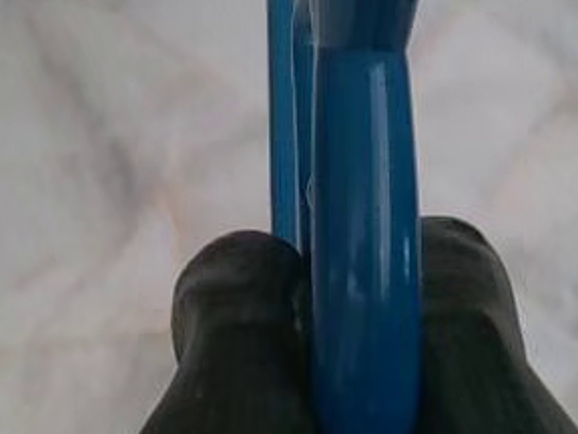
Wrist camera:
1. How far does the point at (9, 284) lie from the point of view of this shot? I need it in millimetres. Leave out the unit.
778
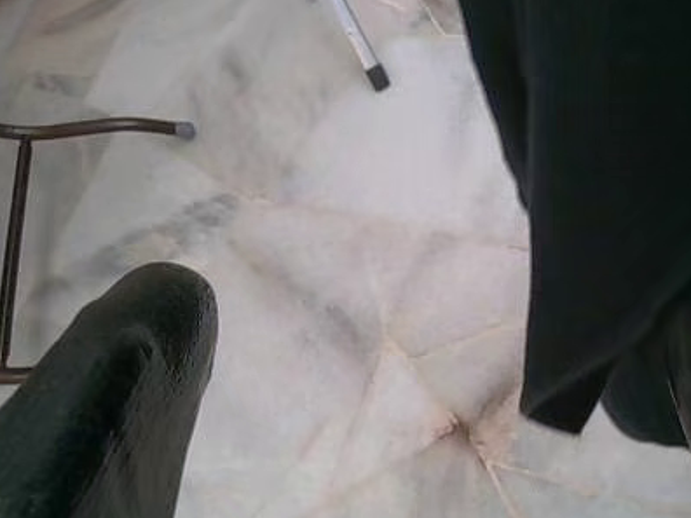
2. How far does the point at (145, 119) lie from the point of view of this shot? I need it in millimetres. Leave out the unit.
1012
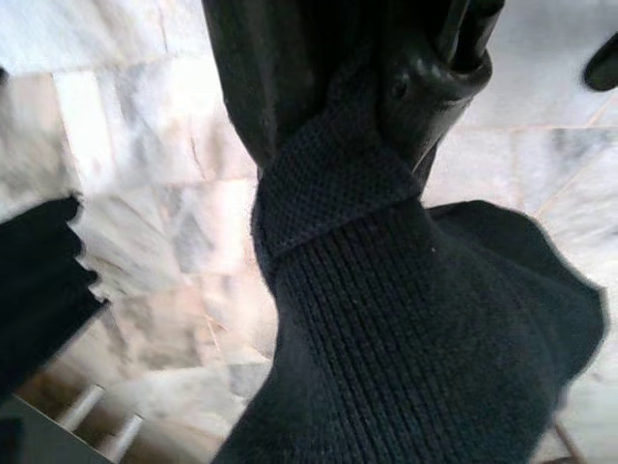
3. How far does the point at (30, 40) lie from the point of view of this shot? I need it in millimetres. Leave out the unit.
828
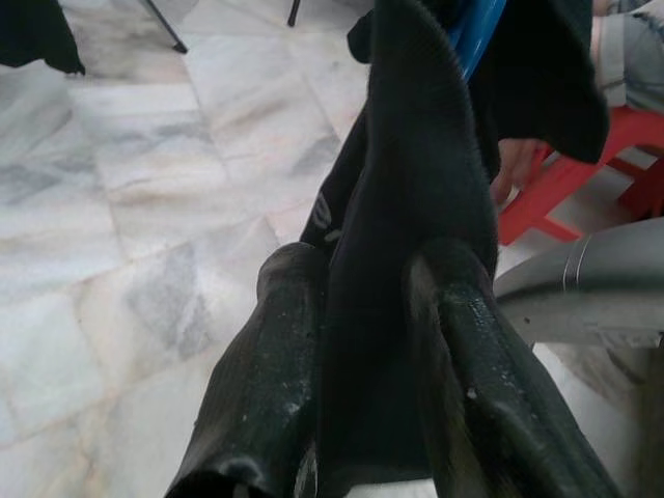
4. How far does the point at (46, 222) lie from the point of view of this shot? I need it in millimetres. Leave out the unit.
877
